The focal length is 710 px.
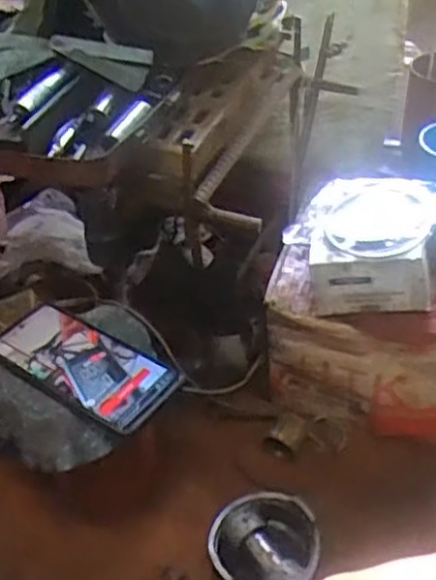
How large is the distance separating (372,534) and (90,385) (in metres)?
0.34

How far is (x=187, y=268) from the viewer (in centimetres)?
65.0

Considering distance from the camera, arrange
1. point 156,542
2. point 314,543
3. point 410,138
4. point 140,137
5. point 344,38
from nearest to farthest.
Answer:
point 140,137 < point 314,543 < point 156,542 < point 344,38 < point 410,138

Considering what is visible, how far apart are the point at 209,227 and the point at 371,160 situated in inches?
23.90

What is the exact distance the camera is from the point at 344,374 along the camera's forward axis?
733 millimetres

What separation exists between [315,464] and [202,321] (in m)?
0.20

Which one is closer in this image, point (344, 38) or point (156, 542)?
point (156, 542)

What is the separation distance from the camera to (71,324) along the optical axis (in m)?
0.64

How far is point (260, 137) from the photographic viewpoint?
109.3 cm

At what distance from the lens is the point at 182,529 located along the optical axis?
28.00 inches

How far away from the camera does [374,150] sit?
1.15 m

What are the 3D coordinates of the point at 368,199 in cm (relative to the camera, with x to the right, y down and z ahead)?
(14.4, -8.6, 67.5)

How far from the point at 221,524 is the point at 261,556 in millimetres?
44

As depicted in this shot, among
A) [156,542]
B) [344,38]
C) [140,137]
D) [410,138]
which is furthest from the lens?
[410,138]

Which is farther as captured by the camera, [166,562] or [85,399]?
[166,562]

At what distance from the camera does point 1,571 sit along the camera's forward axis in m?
0.74

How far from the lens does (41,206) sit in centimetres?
85.2

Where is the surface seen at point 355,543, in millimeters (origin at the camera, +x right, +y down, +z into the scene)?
(137, 252, 730)

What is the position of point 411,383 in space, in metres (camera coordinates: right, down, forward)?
(0.193, 0.093, 0.721)

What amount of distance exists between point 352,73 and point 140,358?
0.66m

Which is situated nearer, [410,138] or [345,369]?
[345,369]

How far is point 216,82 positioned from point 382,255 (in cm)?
23.2

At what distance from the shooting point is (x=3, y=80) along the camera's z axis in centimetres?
59.8
